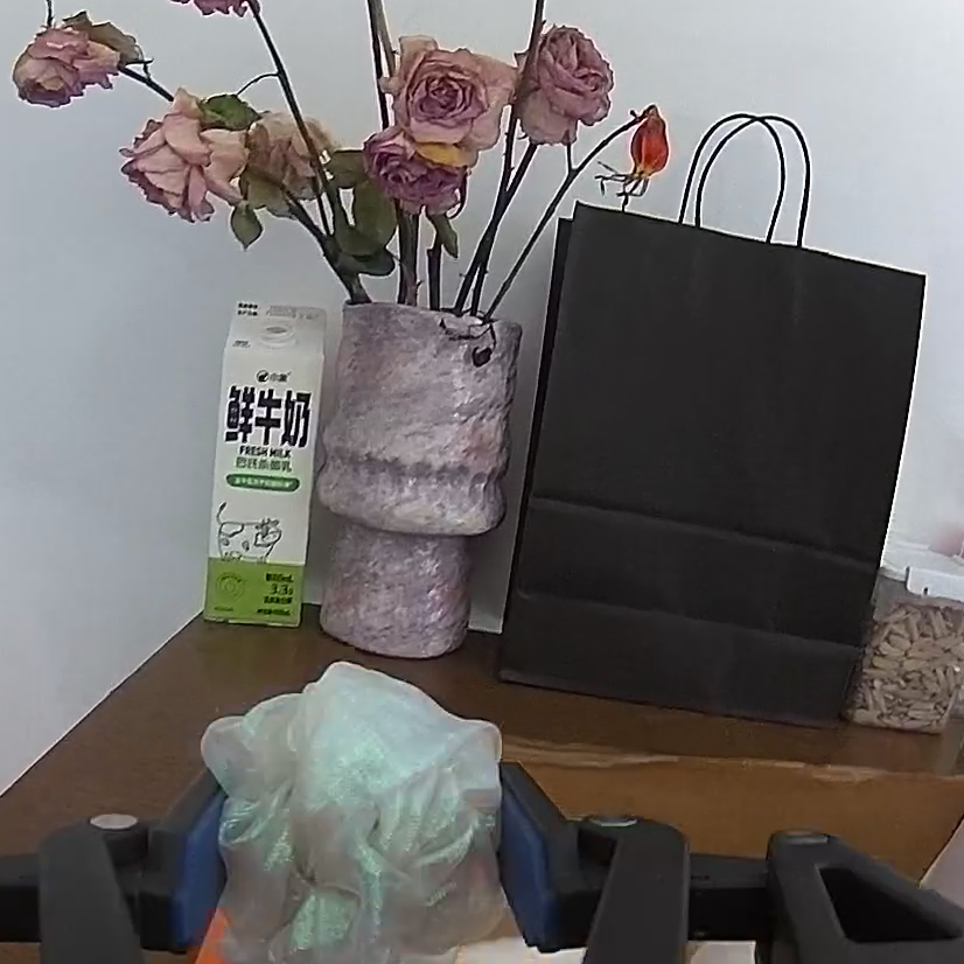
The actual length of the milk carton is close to 23.7 cm.
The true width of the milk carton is 7.1 cm.
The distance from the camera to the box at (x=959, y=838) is 34.6 cm.
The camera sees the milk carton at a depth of 61.2 cm.
